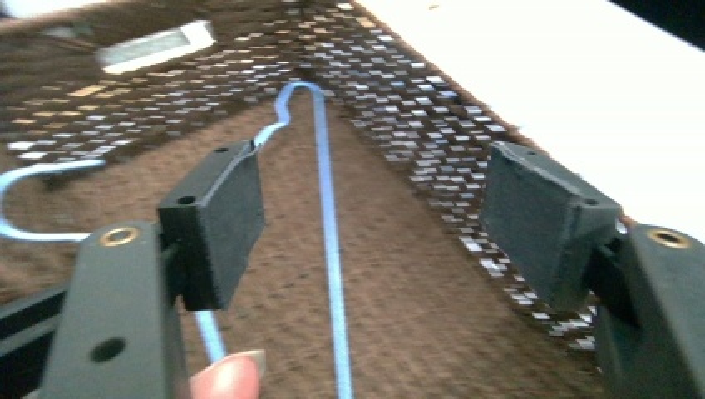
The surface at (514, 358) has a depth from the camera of 24.5 centimeters.
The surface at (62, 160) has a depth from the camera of 28.4 centimeters.
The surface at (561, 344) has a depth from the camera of 25.0 centimeters.
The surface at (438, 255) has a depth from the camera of 28.5 centimeters.
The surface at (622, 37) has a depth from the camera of 52.8 centimeters.
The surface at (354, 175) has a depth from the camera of 32.3 centimeters.
